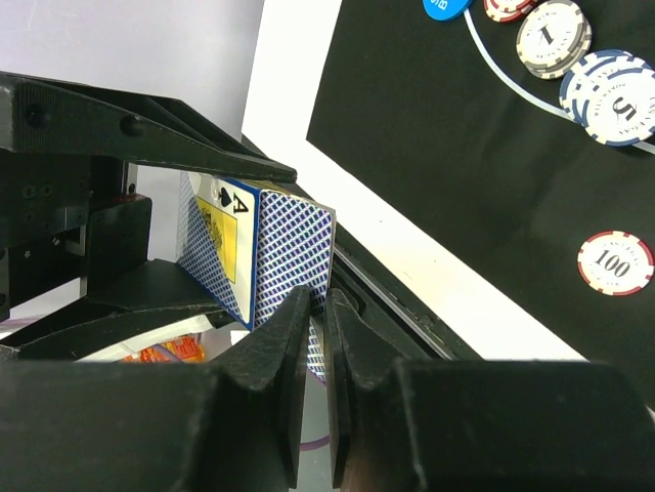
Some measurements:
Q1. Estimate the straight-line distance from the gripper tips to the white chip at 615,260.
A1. 20.2 centimeters

